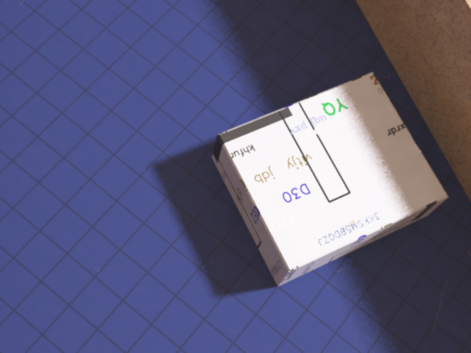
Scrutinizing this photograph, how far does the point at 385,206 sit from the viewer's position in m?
0.318

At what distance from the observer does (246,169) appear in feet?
1.039

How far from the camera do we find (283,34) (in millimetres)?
376

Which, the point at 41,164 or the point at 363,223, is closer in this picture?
the point at 363,223

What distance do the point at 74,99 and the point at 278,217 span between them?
115mm

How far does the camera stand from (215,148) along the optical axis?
33.4 cm

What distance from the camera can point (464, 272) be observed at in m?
0.341

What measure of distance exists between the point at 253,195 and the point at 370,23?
12.8 cm

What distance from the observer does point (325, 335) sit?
0.322 m

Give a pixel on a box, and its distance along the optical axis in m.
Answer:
(326, 176), 0.320 m

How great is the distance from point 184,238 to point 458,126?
0.136 metres

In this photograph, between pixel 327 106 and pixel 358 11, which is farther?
pixel 358 11

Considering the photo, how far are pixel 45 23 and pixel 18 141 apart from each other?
6.4cm

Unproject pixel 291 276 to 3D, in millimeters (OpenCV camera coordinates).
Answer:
(24, 43, 317)

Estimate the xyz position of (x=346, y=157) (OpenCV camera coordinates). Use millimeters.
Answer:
(49, -9, 324)

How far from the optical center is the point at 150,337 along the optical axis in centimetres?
31.3

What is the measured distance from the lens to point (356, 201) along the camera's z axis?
31.7 cm

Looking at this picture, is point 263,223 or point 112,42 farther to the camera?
point 112,42
